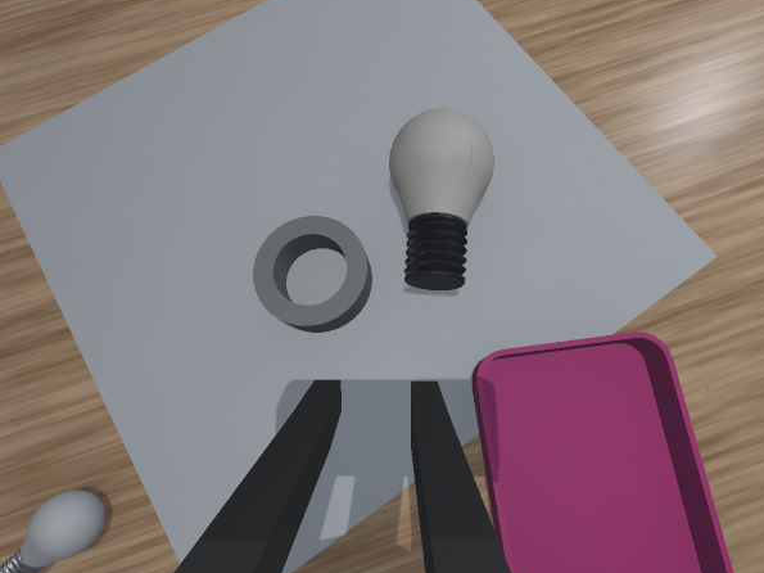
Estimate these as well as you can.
Aligning the claw with the roll of tape seen at (x=292, y=248) in the end effector's frame takes 4.2 cm left and 3.7 cm up.
Aligning the TCP with the bulb seen at (x=54, y=535) requires a shift to the left.
On the wrist cam picture, the bulb seen at (x=54, y=535) is away from where the fingers aim, vertically, by 5.8 cm down.
With respect to the gripper tips, the lateral displacement of the tray seen at (x=596, y=467) is 8.7 cm right.
If you compare point (x=573, y=249) and point (x=537, y=411), the one nearest the gripper jaws is point (x=537, y=411).
From the end effector fingertips to the bulb seen at (x=439, y=192) it is 8.3 cm.
The TCP must translate sideways to align with point (x=52, y=45), by 19.2 cm left.
